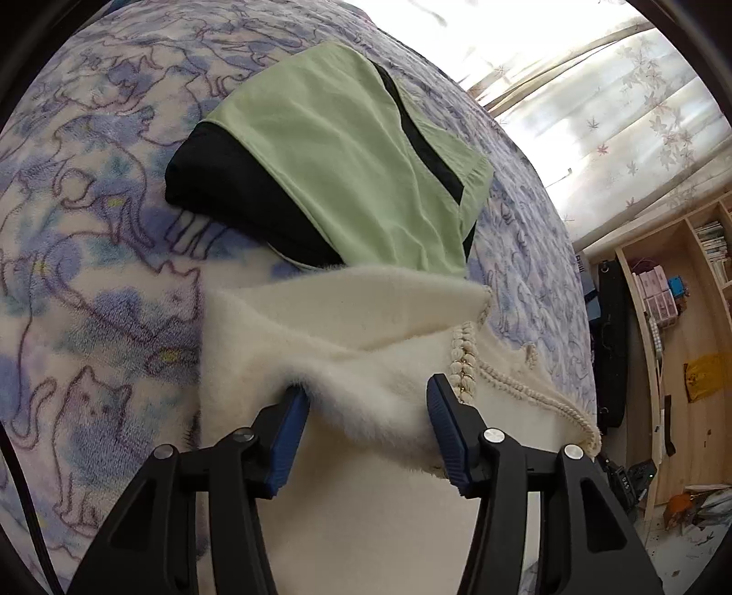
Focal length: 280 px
The point at 600,354 lies at roughly ninety centimetres from the camera.
The point at 367,510 has a depth from the camera of sixteen centimetres.
The range from the camera to the cream fleece garment located at 348,321 is eighteen centimetres.
Of the point at 433,153 and the point at 385,119, the lower depth value goes to the point at 385,119.
